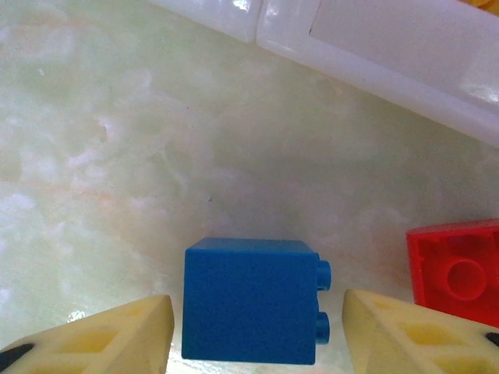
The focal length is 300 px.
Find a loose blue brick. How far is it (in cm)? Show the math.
Pixel: (249, 300)
Edges: (183, 298), (317, 303)
Apparent size = √((317 − 183)² + (303 − 298)²) = 134 px
Physical size ≈ 3.8 cm
Depth = focal length × physical size ÷ apparent size = 300 × 3.8 ÷ 134 = 8.5 cm
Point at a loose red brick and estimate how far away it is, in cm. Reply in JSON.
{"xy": [456, 269], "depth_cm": 9.6}
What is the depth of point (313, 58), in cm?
9.1
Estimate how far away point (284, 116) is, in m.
0.121
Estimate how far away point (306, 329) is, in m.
0.086
